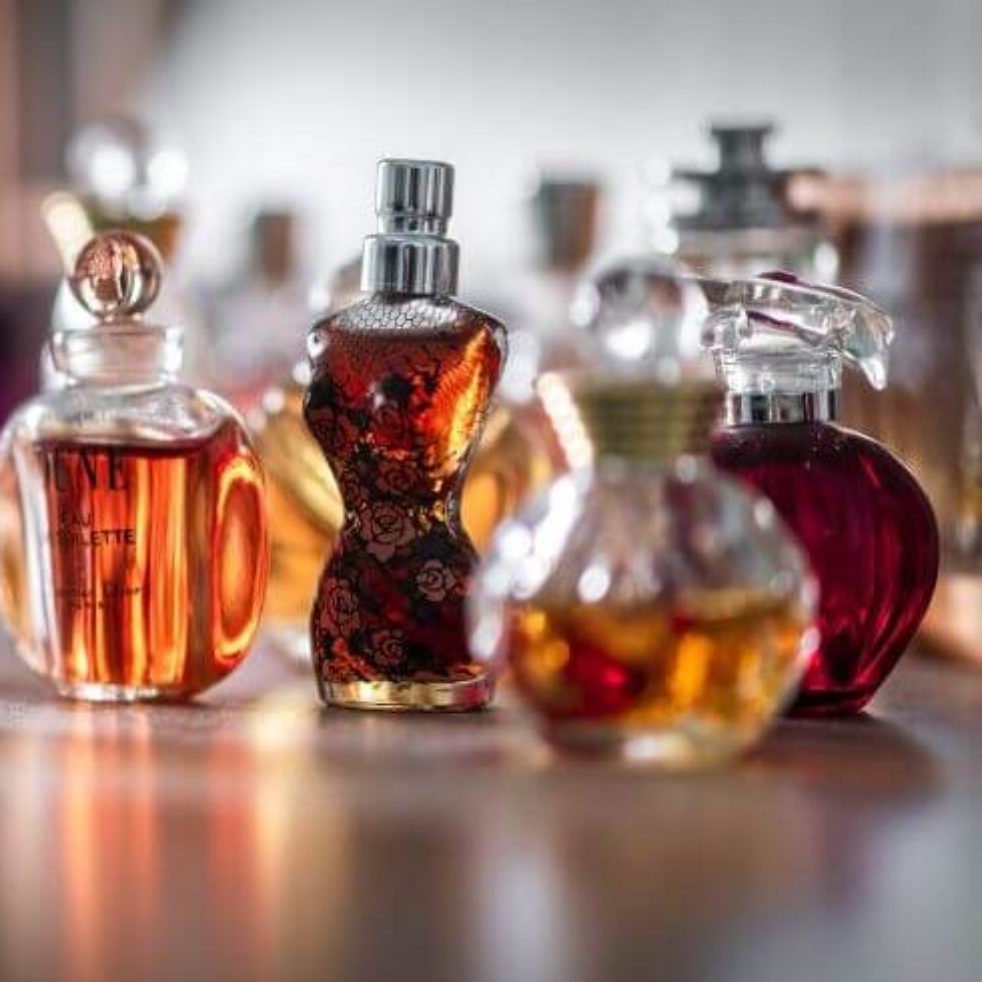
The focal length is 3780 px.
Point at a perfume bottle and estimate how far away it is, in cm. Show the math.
Location: (401, 457)
Endpoints: (393, 706), (409, 161)
Apparent size = √((409 − 393)² + (706 − 161)²) = 545 px
Real size ≈ 6.1 cm
Distance = focal length × real size ÷ apparent size = 3780 × 6.1 ÷ 545 = 42.3 cm
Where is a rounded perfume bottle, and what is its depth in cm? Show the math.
Location: (644, 572)
Endpoints: (620, 271), (660, 764)
Apparent size = √((660 − 620)² + (764 − 271)²) = 495 px
Real size ≈ 4.9 cm
Distance = focal length × real size ÷ apparent size = 3780 × 4.9 ÷ 495 = 37.4 cm
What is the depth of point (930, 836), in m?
0.353
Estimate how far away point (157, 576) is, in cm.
43.8
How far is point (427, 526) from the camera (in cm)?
42.9
